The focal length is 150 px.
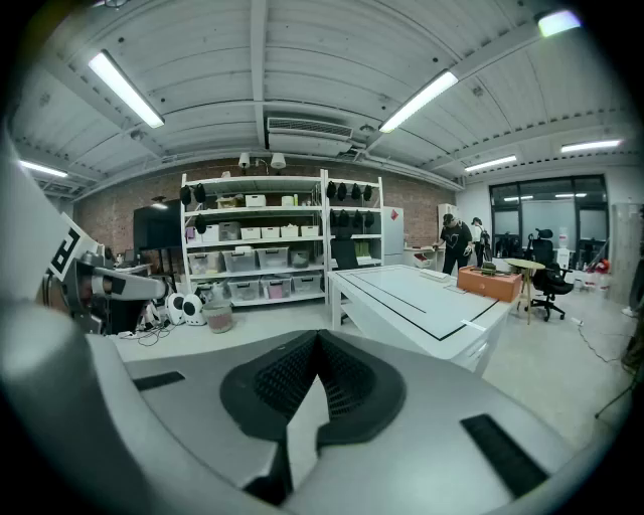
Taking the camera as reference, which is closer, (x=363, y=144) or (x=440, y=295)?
(x=440, y=295)

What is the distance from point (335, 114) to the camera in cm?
184.9

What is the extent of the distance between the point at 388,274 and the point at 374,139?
2660 mm

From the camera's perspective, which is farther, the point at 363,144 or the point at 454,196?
the point at 454,196

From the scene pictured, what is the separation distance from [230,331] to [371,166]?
3.838 metres

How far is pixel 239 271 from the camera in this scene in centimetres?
190.0

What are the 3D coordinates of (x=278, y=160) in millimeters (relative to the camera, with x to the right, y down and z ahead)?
(-595, -1345, 1898)

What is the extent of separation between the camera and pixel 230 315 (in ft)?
5.350

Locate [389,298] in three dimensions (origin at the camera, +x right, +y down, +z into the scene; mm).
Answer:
(245, 150, 500)

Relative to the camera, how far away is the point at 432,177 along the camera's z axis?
10.510 ft

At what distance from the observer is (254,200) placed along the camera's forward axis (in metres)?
1.819

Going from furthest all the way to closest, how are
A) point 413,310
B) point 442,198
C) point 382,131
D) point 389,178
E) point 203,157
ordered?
point 442,198, point 389,178, point 203,157, point 382,131, point 413,310

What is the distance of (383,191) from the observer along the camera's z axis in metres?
3.154

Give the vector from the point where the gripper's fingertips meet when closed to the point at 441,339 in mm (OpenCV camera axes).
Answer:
(269, 128, 148)

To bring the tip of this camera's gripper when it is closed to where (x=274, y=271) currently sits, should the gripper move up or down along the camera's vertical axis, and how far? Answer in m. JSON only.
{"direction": "down", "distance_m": 0.151}

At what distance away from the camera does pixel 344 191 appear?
2.126 m

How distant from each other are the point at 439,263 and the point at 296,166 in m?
3.902

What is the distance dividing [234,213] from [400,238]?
110.72 inches

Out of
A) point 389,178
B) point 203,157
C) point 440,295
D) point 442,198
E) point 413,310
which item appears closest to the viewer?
point 413,310

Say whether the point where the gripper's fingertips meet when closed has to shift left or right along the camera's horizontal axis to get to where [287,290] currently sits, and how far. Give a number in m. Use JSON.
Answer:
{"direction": "left", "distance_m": 0.458}

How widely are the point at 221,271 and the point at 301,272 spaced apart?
1.134 meters

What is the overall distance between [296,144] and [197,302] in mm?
2753

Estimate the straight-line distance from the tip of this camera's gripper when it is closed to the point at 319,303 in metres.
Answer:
2.305

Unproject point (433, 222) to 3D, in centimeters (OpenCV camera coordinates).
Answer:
(317.3, -93.5, 367.2)

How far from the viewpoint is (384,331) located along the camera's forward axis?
1.207 ft

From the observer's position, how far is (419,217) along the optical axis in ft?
11.495

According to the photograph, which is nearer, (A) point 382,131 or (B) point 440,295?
(B) point 440,295
